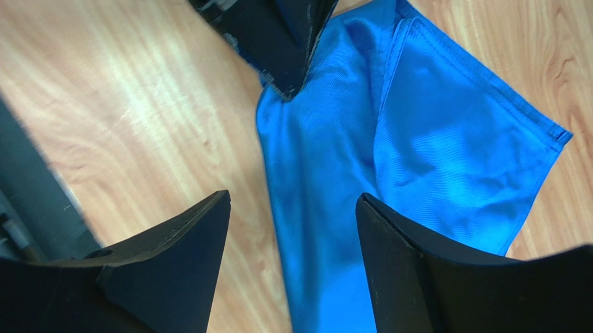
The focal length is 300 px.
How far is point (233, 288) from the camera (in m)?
0.195
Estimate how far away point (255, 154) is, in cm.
19.1
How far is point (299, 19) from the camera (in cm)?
13.1
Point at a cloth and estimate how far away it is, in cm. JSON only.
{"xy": [404, 127], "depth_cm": 21.4}
